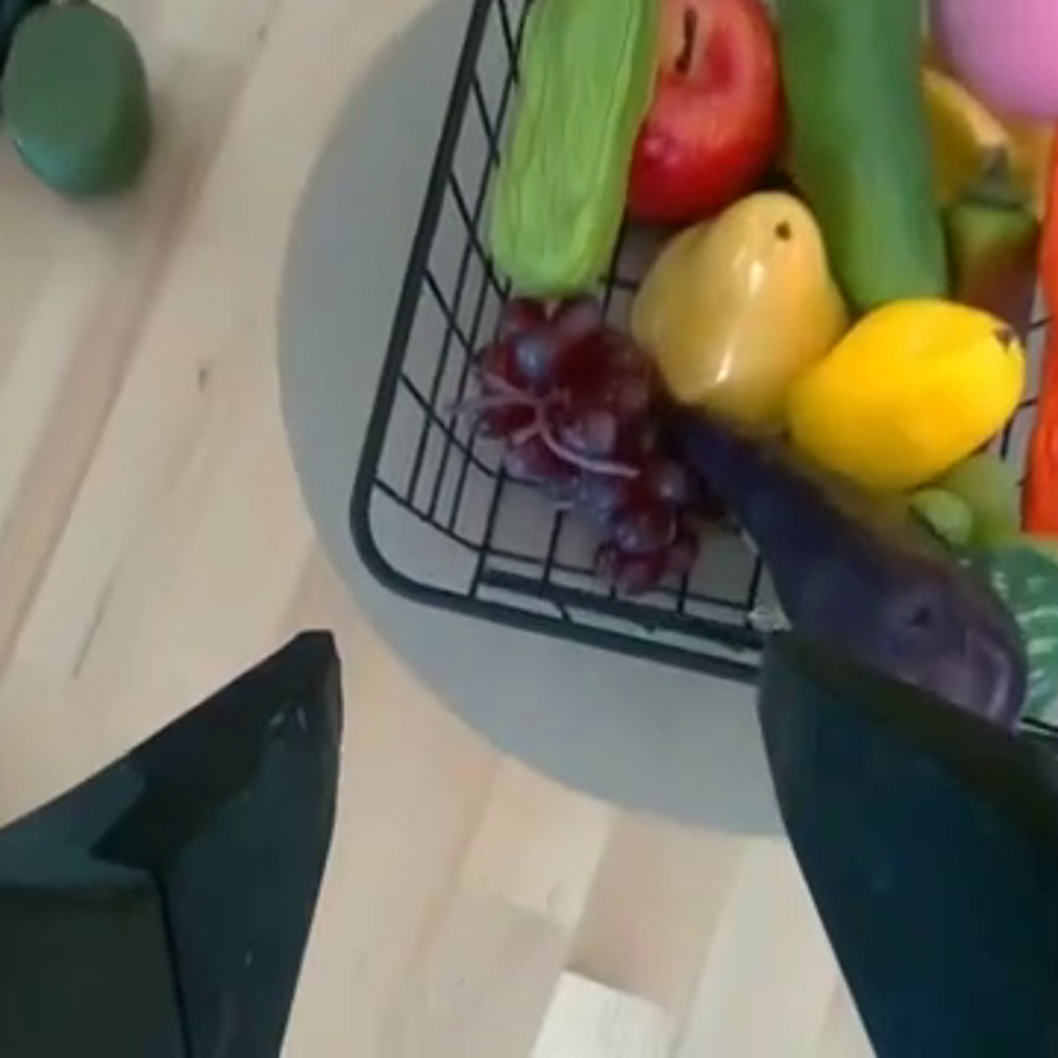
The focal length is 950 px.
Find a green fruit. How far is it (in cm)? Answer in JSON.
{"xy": [72, 95], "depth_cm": 35.5}
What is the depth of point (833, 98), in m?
0.289
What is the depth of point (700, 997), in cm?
33.8
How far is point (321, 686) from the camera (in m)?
0.096
